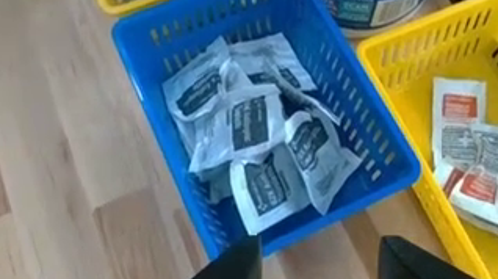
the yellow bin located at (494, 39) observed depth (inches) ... 13
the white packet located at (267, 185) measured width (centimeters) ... 4
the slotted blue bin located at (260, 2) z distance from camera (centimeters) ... 31
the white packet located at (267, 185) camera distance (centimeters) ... 27
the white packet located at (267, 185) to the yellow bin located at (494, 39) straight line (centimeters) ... 18
